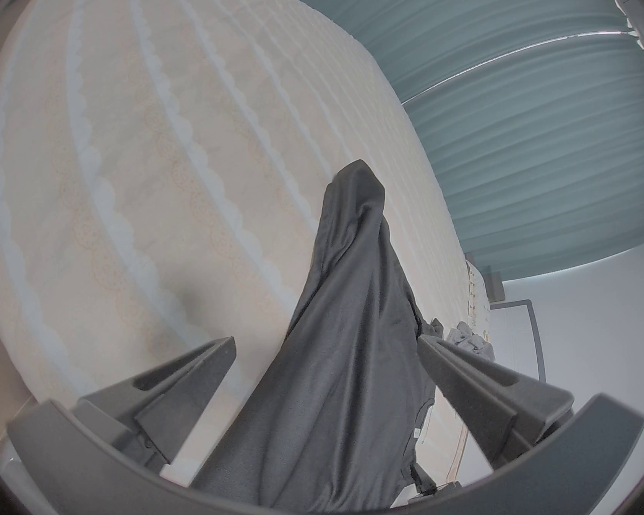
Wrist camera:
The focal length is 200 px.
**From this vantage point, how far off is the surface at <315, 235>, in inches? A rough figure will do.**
8 inches

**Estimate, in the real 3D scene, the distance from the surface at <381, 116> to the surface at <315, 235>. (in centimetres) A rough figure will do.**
52 centimetres

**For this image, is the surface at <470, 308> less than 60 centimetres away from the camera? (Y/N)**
N

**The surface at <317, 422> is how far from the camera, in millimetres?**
155 millimetres

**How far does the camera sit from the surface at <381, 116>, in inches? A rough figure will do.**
19 inches

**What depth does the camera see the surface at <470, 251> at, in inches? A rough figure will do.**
59 inches

